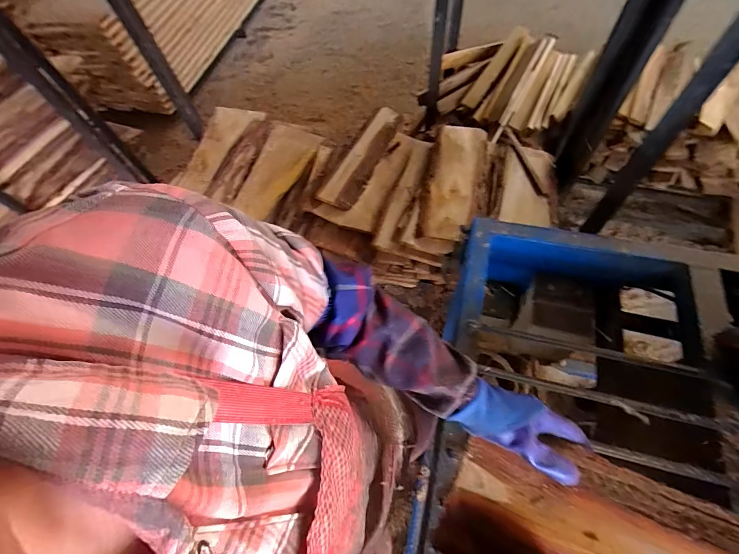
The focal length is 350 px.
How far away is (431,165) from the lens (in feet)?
4.013

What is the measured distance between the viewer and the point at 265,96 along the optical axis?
2537mm

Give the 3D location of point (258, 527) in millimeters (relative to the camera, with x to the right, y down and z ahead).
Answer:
(-65, 146, 202)

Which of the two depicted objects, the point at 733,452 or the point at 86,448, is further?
the point at 733,452

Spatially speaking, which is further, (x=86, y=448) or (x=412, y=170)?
(x=412, y=170)

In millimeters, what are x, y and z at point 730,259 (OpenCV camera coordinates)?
(667, -32, 641)

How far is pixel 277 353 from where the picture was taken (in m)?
0.231

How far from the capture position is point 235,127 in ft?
4.924

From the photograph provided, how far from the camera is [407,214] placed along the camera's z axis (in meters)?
1.147

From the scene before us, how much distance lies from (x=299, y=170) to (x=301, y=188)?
97mm

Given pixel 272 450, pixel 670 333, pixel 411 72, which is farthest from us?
pixel 411 72

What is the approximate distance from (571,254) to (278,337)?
0.672 m

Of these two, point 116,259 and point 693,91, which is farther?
point 693,91

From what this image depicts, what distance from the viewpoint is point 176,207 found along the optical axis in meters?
0.192

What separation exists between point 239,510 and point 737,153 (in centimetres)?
205.8

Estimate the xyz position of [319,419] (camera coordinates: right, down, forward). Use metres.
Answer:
(-0.036, 0.104, 0.253)

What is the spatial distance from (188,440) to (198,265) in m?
0.089

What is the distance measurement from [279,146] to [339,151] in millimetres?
322

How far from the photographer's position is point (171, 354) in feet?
0.583

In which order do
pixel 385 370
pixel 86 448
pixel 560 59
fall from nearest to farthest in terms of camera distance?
pixel 86 448, pixel 385 370, pixel 560 59

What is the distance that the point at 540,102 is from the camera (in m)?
1.611

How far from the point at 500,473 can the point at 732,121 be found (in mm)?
1753

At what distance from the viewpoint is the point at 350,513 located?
0.294 metres
